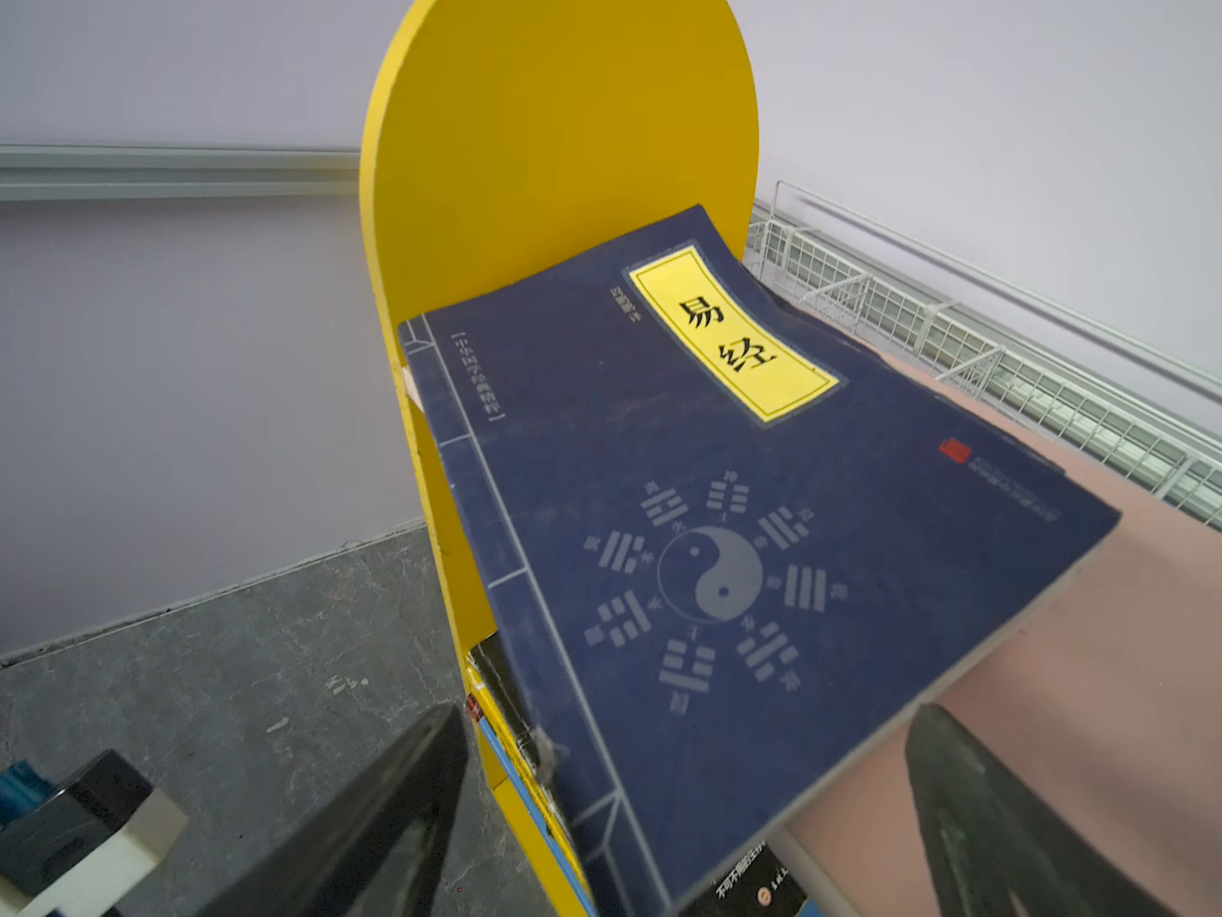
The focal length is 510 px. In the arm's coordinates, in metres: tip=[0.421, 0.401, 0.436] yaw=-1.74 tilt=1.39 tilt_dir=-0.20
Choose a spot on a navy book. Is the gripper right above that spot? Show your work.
Navy book: pixel (760, 539)
Where the gripper would land: (675, 746)
Gap right in the image ≈ 0.022 m
Gap up in the image ≈ 0.046 m
Image right, in the arm's axes = (cos(yaw), sin(yaw)) = (cos(-1.74), sin(-1.74)) = (-0.168, -0.986)
Image up, in the arm's axes = (-sin(yaw), cos(yaw)) = (0.986, -0.168)
Move = gap right × image right + gap up × image up = 0.022 × (-0.168, -0.986) + 0.046 × (0.986, -0.168) = (0.042, -0.029) m
New position = tip + move = (0.421, 0.401) + (0.042, -0.029) = (0.463, 0.372) m
Length of the move = √(0.042² + (-0.029)²) = 0.051 m
Lined up (within 0.02 m)? 0.051 ≥ 0.02, so no
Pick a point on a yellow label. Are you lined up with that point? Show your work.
Yellow label: pixel (770, 377)
Where the gripper would land: (675, 746)
Gap right in the image ≈ 0.030 m
Gap up in the image ≈ 0.106 m
Image right, in the arm's axes = (cos(yaw), sin(yaw)) = (cos(-1.74), sin(-1.74)) = (-0.168, -0.986)
Image up, in the arm's axes = (-sin(yaw), cos(yaw)) = (0.986, -0.168)
Move = gap right × image right + gap up × image up = 0.030 × (-0.168, -0.986) + 0.106 × (0.986, -0.168) = (0.099, -0.047) m
New position = tip + move = (0.421, 0.401) + (0.099, -0.047) = (0.520, 0.354) m
Length of the move = √(0.099² + (-0.047)²) = 0.110 m
Lined up (within 0.02 m)? 0.110 ≥ 0.02, so no
